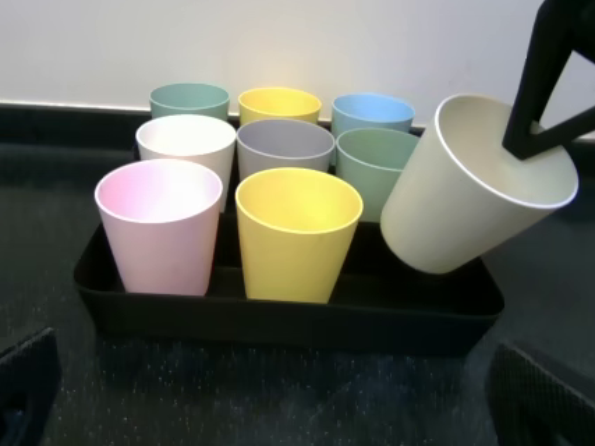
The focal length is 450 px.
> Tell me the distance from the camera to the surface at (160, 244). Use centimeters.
24.6 centimeters.
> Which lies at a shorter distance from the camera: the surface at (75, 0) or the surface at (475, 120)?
The surface at (475, 120).
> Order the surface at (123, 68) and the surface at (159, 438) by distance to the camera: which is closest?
The surface at (159, 438).
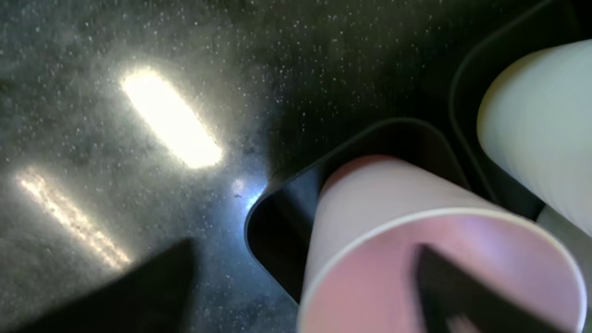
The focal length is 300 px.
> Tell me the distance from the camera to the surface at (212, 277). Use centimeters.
17.3 centimeters.
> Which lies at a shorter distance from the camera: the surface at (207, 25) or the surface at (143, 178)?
The surface at (207, 25).
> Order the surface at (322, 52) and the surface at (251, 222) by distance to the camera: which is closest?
The surface at (322, 52).
